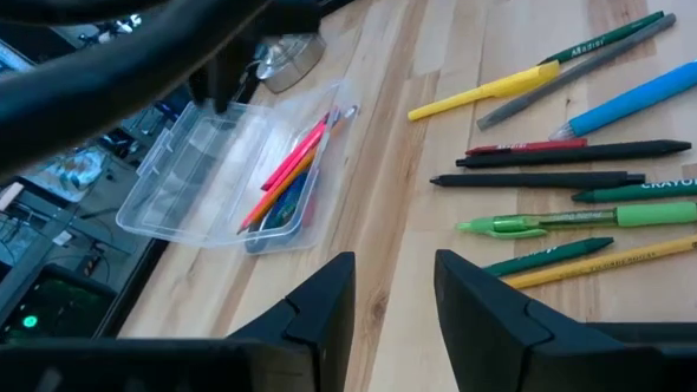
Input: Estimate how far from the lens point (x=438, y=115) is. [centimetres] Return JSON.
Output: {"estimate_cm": 36.6}
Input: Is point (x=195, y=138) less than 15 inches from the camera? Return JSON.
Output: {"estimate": false}
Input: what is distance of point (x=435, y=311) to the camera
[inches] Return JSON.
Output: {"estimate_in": 9.9}
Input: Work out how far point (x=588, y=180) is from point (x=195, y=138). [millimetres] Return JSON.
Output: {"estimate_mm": 472}
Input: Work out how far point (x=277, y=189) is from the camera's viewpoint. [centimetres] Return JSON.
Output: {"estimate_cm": 42.9}
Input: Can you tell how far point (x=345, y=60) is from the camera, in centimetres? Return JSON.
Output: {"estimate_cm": 56.5}
